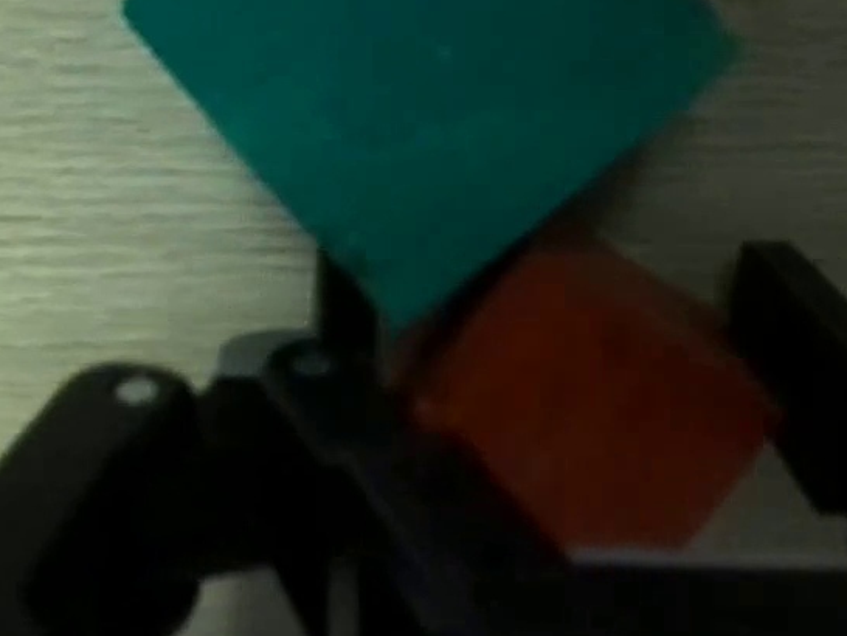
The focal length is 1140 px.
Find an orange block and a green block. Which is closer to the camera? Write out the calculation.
Orange block: at (588, 385), depth ≈ 14.2 cm
Green block: at (430, 28), depth ≈ 12.0 cm
Comparison: 12.0 < 14.2
Closer: green block
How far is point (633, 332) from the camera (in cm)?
14.2
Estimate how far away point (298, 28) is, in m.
0.121
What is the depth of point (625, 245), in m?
0.177
